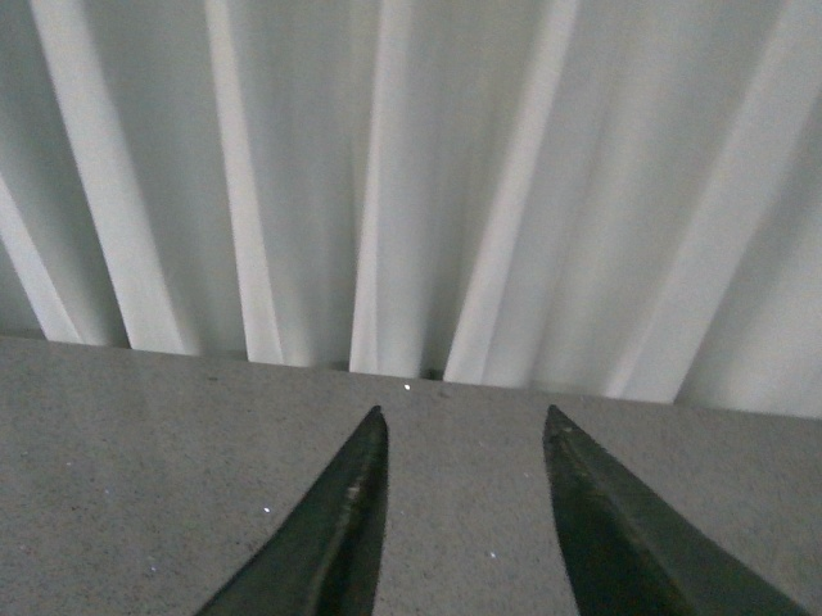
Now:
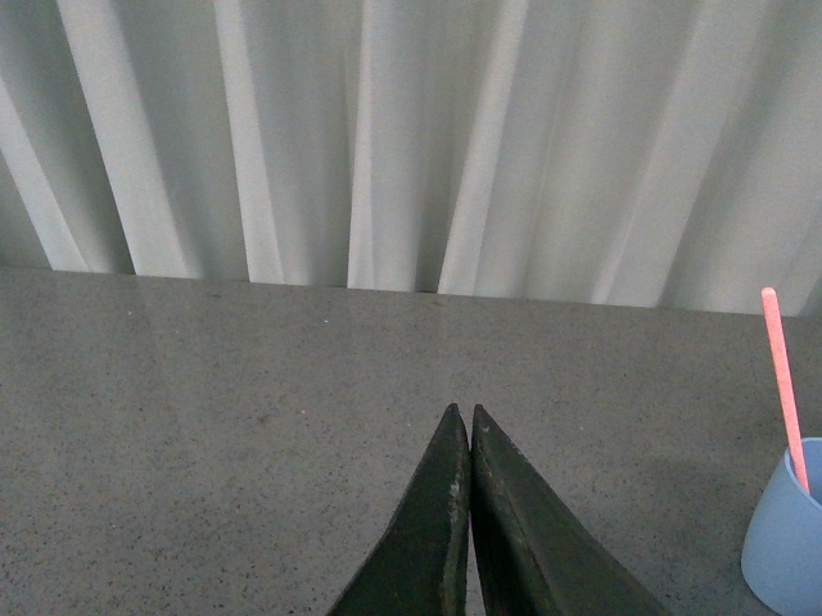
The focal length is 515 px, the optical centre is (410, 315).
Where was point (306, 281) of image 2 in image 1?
[306, 364]
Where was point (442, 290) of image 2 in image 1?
[448, 381]
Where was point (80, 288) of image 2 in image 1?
[73, 363]
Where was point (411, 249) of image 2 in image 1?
[417, 340]
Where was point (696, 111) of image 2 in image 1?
[726, 217]
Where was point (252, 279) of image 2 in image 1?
[251, 359]
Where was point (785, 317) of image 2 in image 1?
[814, 419]
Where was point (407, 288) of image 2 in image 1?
[412, 376]
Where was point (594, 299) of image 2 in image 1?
[608, 394]
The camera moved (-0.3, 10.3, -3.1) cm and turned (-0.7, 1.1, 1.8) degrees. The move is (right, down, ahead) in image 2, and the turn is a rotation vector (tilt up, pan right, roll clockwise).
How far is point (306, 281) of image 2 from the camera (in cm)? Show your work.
Match in image 1: (306, 364)
Lens distortion: small
Corrected for the turn = (306, 364) rotated by (0.7, -1.1, -1.8) degrees = (297, 361)
Disparity in y = 361 − 281 = 80 px
Pixels from centre = 361 − 315 = 46 px
Depth = (focal length × move down − pixels from centre × move ahead) ÷ disparity = (515 × 10.3 − 46 × (-3.1)) ÷ 80 = (5304.5 − (-142.6)) ÷ 80 = 5447.1 ÷ 80 = 68.1 cm
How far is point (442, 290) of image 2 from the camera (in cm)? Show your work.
Match in image 1: (448, 381)
Lens distortion: small
Corrected for the turn = (448, 381) rotated by (0.7, -1.1, -1.8) degrees = (440, 373)
Disparity in y = 373 − 290 = 83 px
Pixels from centre = 373 − 315 = 58 px
Depth = (focal length × move down − pixels from centre × move ahead) ÷ disparity = (515 × 10.3 − 58 × (-3.1)) ÷ 83 = (5304.5 − (-179.8)) ÷ 83 = 5484.3 ÷ 83 = 66.1 cm
